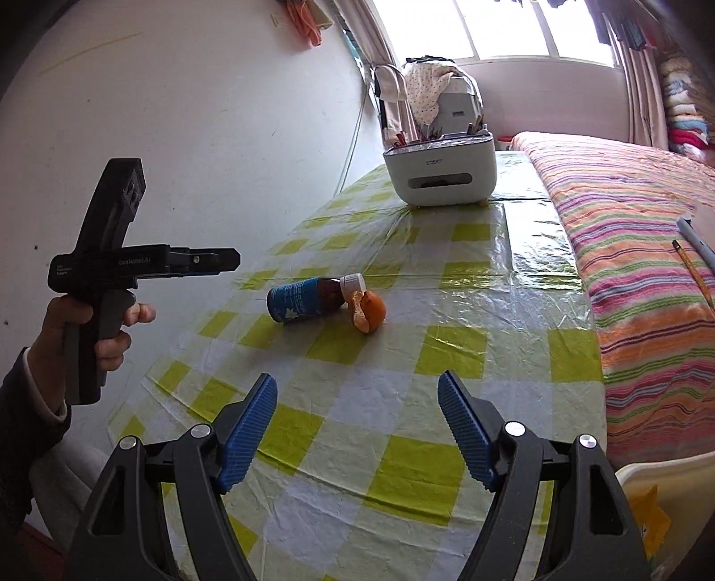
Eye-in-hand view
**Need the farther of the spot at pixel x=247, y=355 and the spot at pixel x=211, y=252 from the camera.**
The spot at pixel x=247, y=355.

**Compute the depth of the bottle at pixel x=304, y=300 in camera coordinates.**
0.294 m.

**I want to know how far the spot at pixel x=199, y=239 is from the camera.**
0.618 m.

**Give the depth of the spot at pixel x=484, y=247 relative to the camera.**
0.325 m.

